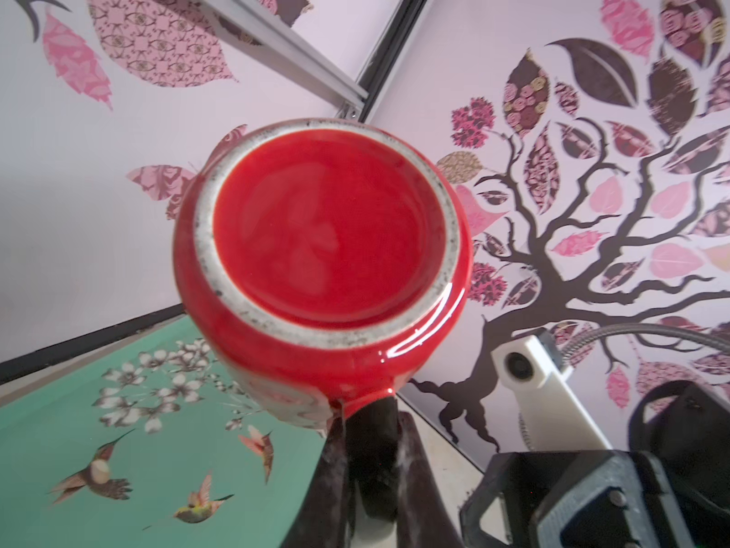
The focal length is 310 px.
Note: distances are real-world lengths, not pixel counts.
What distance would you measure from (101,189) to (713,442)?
0.581 m

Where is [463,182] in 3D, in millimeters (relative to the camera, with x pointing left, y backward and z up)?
(-194, -591, 168)

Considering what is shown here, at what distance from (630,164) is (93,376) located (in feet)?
2.682

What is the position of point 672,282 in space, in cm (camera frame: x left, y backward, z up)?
(-51.2, -50.4, -1.3)

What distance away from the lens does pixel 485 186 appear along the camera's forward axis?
22.74 inches

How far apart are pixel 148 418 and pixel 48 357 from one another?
0.145m

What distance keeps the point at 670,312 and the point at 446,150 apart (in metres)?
0.463

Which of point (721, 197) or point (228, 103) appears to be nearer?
point (228, 103)

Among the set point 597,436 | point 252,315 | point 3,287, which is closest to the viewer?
point 252,315

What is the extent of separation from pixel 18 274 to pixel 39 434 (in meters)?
0.156

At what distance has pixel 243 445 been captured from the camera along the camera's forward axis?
40.1 cm

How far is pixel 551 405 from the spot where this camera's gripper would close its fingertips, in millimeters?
192

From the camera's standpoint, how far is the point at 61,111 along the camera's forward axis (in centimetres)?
27.7

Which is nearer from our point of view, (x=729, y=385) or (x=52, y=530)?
(x=52, y=530)

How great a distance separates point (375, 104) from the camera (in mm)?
616

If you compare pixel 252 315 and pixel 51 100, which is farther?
pixel 51 100

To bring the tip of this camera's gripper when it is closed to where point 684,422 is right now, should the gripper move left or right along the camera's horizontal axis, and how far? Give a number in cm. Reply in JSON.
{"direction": "right", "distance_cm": 22.0}

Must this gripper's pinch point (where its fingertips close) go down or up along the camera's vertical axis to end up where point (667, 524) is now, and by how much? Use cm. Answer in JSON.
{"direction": "down", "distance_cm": 8.0}

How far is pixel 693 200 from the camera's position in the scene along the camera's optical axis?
1.548 feet

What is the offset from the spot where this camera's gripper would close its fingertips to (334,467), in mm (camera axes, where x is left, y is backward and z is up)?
(6, 29, 8)

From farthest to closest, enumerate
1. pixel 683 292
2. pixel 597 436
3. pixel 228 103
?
1. pixel 683 292
2. pixel 228 103
3. pixel 597 436

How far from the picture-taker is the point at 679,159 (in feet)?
1.538

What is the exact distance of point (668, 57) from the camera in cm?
44.9

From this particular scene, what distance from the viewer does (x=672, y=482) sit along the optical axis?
8.11 inches

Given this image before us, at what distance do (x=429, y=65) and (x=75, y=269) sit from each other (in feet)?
2.102

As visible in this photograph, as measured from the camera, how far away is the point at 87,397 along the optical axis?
1.149ft

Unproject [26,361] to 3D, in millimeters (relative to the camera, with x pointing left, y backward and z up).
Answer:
(394, -362, -95)
